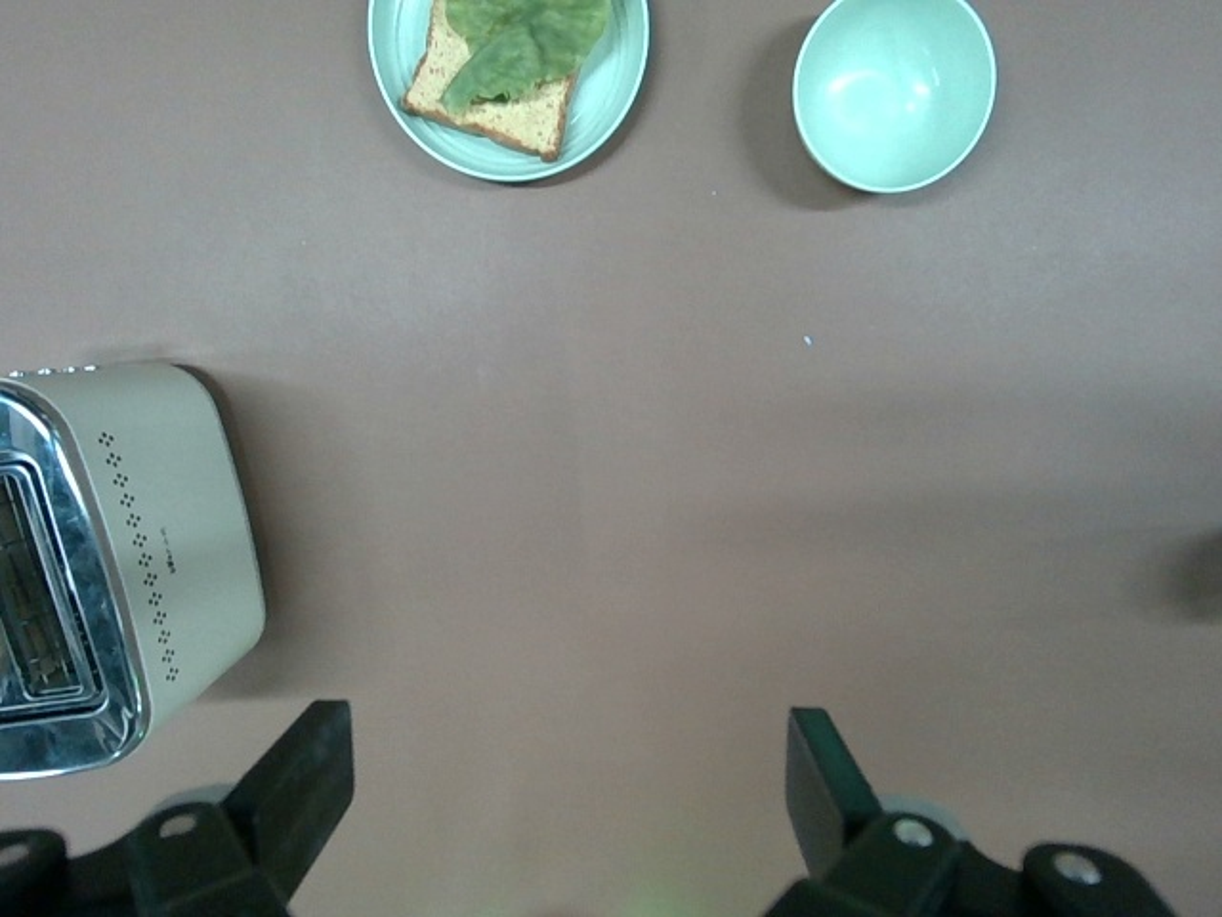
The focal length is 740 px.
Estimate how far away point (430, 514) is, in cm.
60.5
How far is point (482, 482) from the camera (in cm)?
60.0
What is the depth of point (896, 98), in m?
0.531
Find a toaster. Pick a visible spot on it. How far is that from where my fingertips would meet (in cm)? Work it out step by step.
Where the fingertips would meet: at (570, 746), depth ≈ 16.4 cm
Toaster: at (128, 568), depth ≈ 45.7 cm
Forward = object depth − fingertip depth = 45.7 − 16.4 = 29.3 cm
Right of the fingertips ≈ -29.4 cm
Down from the fingertips ≈ 0.1 cm
Total distance = √(forward² + right² + down²) = √(29.3² + (-29.4)² + 0.1²) = 41.5 cm
